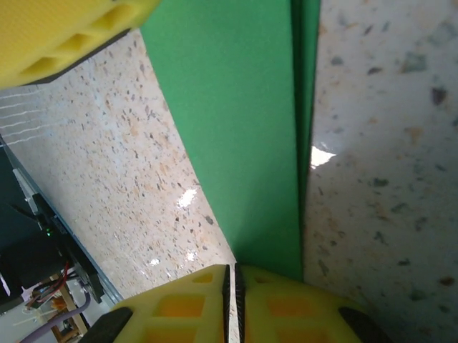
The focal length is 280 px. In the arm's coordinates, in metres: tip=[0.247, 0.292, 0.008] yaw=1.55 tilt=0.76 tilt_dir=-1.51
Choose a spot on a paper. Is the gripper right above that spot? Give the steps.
Paper: at (236, 128)
Spot straight below the gripper: (241, 272)
Error right in the image ≈ 0.001 m
Error up in the image ≈ 0.052 m
Image right, in the arm's axes = (cos(yaw), sin(yaw)) = (cos(1.55), sin(1.55)) = (0.021, 1.000)
Image up, in the arm's axes = (-sin(yaw), cos(yaw)) = (-1.000, 0.021)
Move = error right × image right + error up × image up = 0.001 × (0.021, 1.000) + 0.052 × (-1.000, 0.021) = (-0.052, 0.002) m
Goal = tip + move = (0.247, 0.292) + (-0.052, 0.002) = (0.195, 0.294) m
Distance to move = √((-0.052)² + 0.002²) = 0.052 m
Lined up (within 0.02 m)? 0.052 ≥ 0.02, so no
